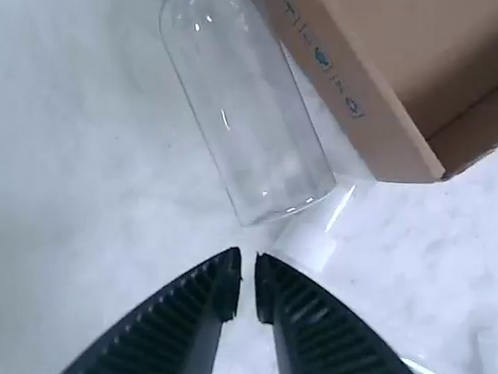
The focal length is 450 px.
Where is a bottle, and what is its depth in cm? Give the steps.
Position in the image: (231, 66)
Edge pixels: (187, 100), (284, 59)
Size in pixels = sqrt((284 - 187)**2 + (100 - 59)**2) = 105 px
Real size ~ 5.0 cm
Depth = focal length * real size / size in pixels = 450 * 5.0 / 105 = 21.4 cm
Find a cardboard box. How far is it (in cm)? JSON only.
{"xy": [433, 52], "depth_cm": 22.9}
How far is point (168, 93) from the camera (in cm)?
20.0
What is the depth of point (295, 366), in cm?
8.9
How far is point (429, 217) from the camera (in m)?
0.235
